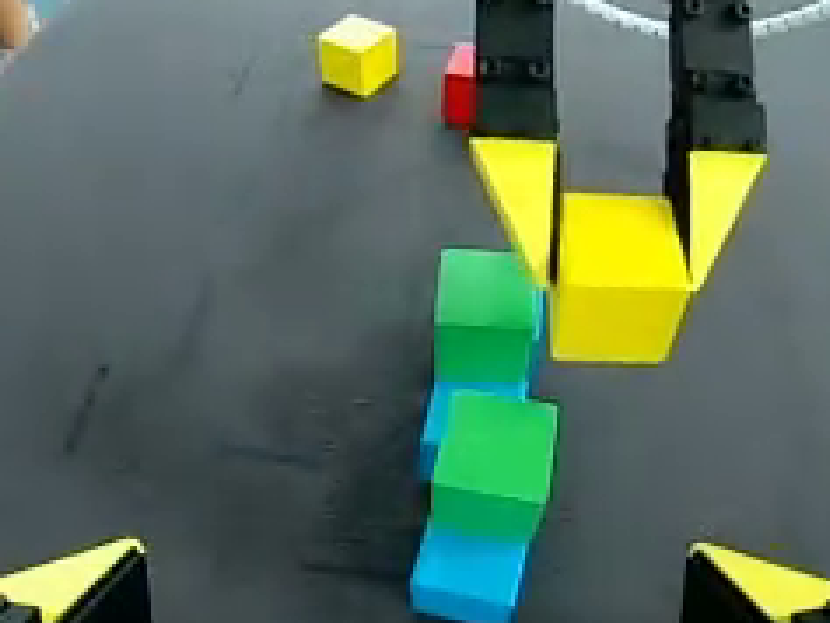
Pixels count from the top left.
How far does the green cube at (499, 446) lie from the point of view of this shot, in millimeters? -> 194mm
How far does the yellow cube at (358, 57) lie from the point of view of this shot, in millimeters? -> 367mm
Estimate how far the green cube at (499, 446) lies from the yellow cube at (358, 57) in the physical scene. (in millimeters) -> 242mm
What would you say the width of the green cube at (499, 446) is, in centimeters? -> 3.0cm
